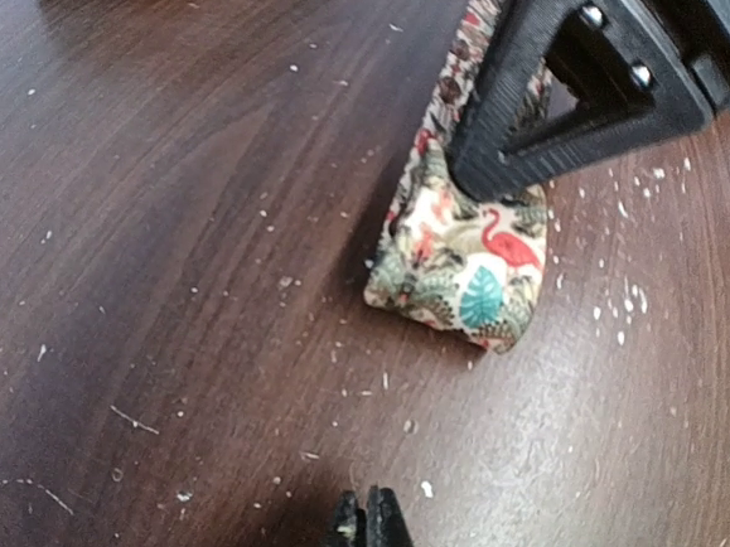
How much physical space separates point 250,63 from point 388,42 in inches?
2.83

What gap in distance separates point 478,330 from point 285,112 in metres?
0.119

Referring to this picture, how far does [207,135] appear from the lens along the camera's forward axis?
0.522 feet

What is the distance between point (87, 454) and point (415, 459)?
0.325 ft

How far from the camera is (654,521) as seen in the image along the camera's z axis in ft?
0.342

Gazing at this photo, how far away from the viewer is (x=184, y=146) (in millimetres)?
156

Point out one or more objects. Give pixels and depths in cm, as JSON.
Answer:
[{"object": "coil", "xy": [458, 257], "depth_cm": 10.9}]

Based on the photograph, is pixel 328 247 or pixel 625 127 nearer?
pixel 625 127

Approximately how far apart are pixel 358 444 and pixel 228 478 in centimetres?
3.8

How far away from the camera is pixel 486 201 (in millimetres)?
124

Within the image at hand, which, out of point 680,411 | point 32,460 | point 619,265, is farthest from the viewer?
point 619,265

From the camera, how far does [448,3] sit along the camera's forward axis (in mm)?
228

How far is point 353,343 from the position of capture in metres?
0.126

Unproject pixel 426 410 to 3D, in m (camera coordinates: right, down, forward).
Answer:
(0.018, 0.040, 0.118)

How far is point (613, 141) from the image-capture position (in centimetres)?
10.4

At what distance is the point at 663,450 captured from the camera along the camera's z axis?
0.116 metres

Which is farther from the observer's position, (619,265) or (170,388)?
(619,265)

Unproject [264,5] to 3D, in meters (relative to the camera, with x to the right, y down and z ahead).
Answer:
(-0.058, -0.157, 0.210)
